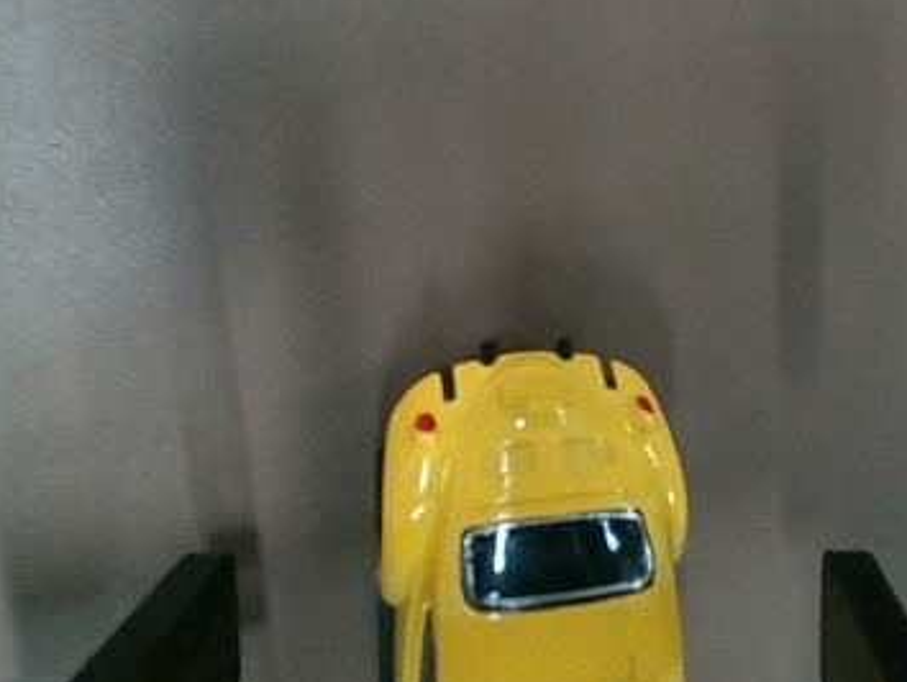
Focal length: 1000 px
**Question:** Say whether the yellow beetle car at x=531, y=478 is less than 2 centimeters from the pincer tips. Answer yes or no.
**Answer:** No.

